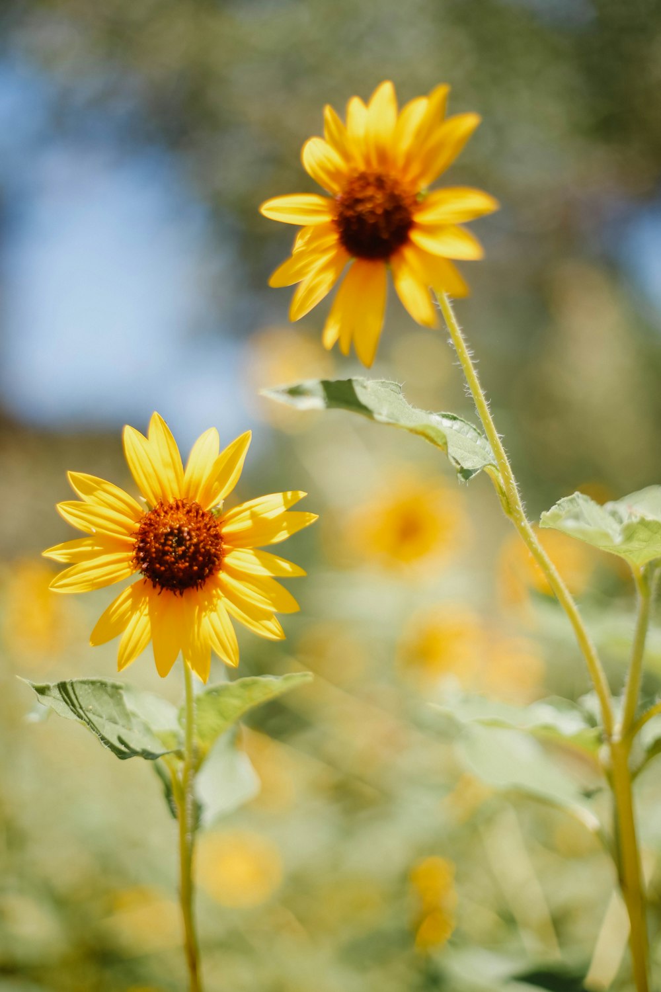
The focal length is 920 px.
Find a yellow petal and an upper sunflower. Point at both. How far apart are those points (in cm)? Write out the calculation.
Yellow petal: pixel (369, 309), depth: about 26.9 cm
Upper sunflower: pixel (381, 215), depth: about 26.1 cm
Difference in the image plane: about 2.5 cm
Depth difference = 26.9 - 26.1 = 0.8 cm
Total distance = sqrt(difference in the image plane^2 + depth difference^2) = sqrt(2.5^2 + 0.8^2) = 2.6 cm
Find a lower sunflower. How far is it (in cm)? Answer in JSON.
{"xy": [180, 551], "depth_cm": 27.8}
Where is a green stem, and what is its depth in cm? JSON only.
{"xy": [521, 519], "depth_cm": 25.1}
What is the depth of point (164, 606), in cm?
28.5
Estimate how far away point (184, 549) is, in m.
0.28
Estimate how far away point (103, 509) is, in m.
0.29
